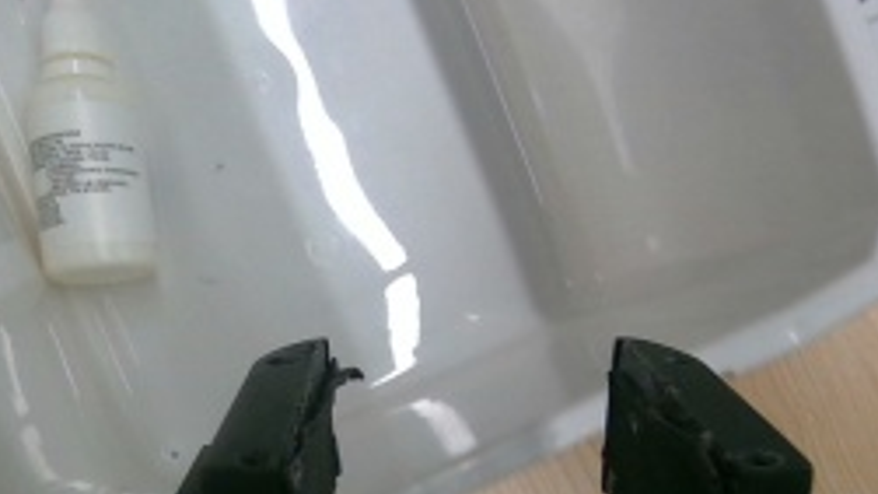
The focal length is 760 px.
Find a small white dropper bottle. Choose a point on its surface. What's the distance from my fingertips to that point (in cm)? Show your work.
Where the fingertips would meet: at (471, 404), depth ≈ 11.2 cm
Small white dropper bottle: at (89, 159), depth ≈ 22.9 cm
Forward = object depth − fingertip depth = 22.9 − 11.2 = 11.7 cm
Right of the fingertips ≈ -10.6 cm
Down from the fingertips ≈ -6.7 cm
Total distance = √(forward² + right² + down²) = √(11.7² + (-10.6)² + (-6.7)²) = 17.2 cm
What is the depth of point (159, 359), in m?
0.232
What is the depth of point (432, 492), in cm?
12.7
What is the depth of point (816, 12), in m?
0.146
